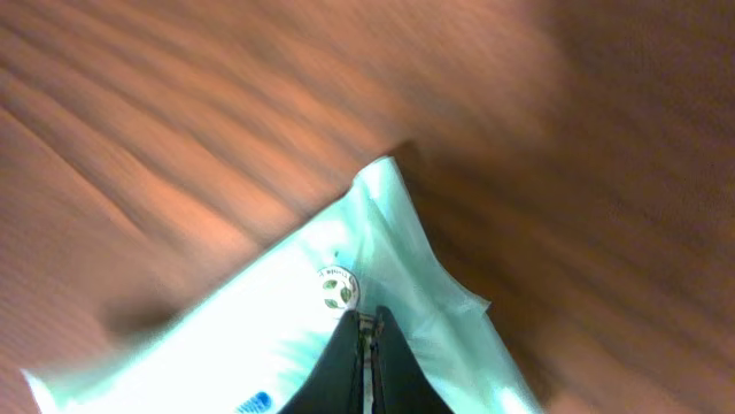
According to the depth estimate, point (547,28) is 0.099 meters from the camera.
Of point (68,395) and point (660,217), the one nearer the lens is point (660,217).
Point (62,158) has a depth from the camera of 0.132 meters.
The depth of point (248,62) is 0.116 meters.
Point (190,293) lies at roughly 0.125 meters from the camera.
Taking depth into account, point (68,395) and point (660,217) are 0.202 meters apart.
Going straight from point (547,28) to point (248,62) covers 0.087 meters.
